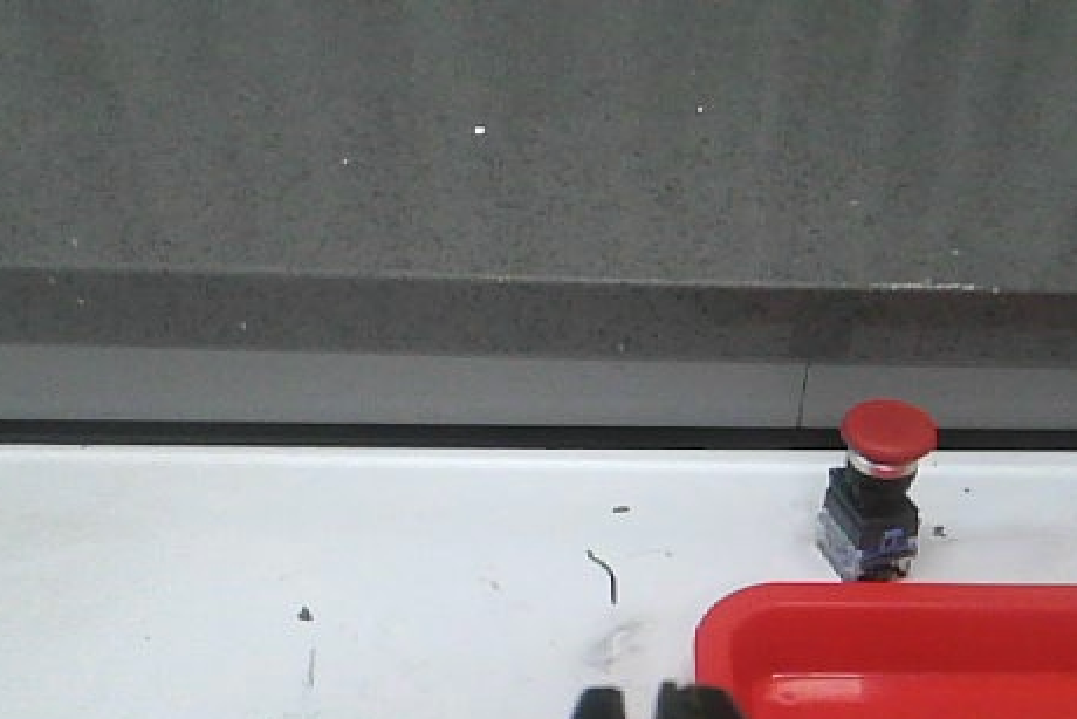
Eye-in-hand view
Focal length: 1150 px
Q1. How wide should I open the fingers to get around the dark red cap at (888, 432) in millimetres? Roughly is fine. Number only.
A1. 38

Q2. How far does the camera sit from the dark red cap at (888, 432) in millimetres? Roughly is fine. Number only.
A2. 461

